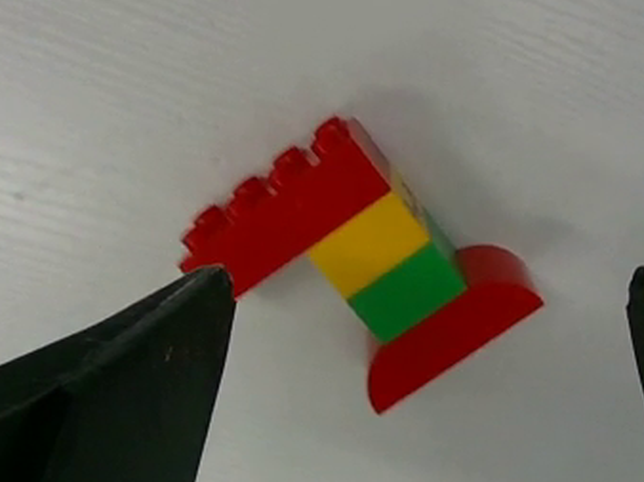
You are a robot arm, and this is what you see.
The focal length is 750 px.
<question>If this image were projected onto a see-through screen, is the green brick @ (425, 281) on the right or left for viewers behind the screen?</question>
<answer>left</answer>
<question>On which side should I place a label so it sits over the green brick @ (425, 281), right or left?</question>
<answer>right</answer>
